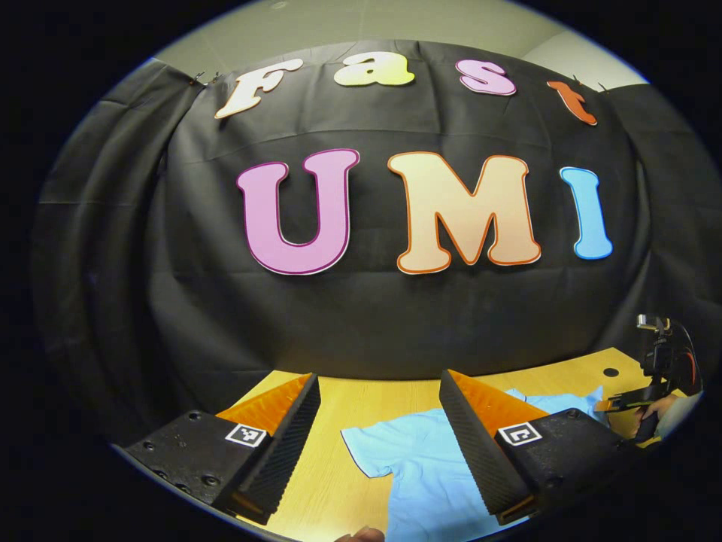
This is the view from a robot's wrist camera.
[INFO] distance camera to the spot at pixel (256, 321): 0.562 metres.
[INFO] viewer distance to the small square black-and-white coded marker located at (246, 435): 0.060 metres.
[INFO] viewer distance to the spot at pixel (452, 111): 0.452 metres.
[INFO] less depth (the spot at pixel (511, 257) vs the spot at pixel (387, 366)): The spot at pixel (511, 257).
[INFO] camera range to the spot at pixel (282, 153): 0.507 metres.
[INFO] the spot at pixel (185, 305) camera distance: 0.547 metres.
